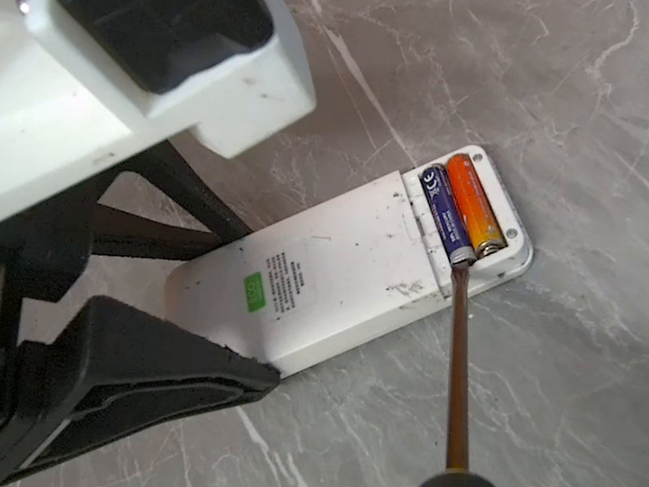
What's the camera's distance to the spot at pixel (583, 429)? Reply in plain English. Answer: The spot at pixel (583, 429) has a depth from the camera of 6.3 inches.
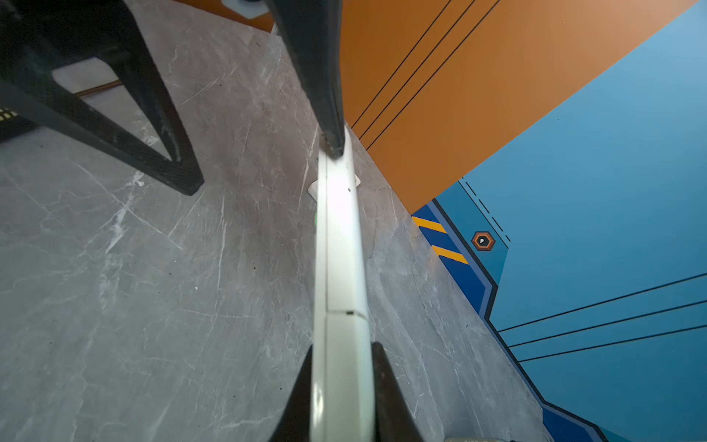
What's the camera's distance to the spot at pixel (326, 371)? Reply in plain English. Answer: The spot at pixel (326, 371) has a depth from the camera of 2.4 inches.
